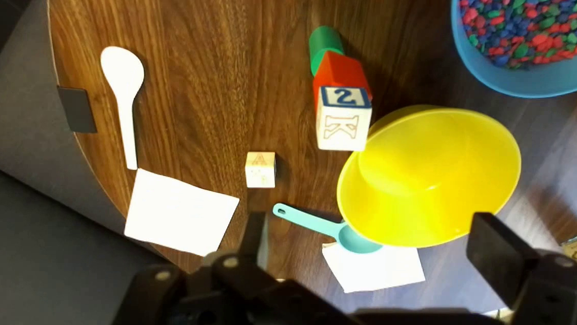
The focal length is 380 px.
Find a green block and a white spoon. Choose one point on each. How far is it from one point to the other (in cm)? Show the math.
Green block: at (324, 37), depth ≈ 31.6 cm
White spoon: at (121, 64), depth ≈ 34.8 cm
Offset across the image ≈ 18.6 cm
Depth offset = 34.8 - 31.6 = 3.2 cm
Straight-line distance = √(offset across the image² + depth offset²) = √(18.6² + 3.2²) = 18.9 cm
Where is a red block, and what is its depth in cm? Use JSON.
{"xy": [340, 72], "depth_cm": 26.2}
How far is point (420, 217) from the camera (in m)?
0.43
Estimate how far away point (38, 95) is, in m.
1.05
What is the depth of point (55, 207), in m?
1.27
